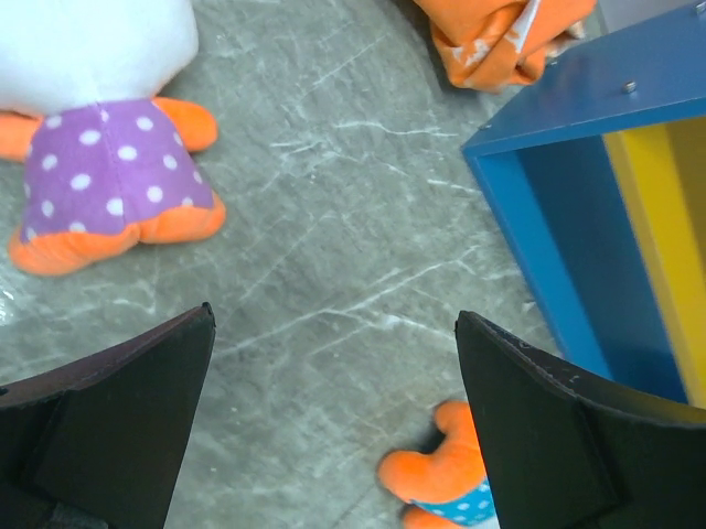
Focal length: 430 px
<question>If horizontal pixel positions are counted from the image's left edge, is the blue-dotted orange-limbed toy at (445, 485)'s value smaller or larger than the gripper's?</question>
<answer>Larger.</answer>
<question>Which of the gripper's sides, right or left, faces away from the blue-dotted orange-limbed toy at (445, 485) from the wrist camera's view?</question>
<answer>Left.</answer>
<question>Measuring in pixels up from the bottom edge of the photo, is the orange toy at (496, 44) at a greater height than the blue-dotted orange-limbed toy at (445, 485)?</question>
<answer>Yes.</answer>
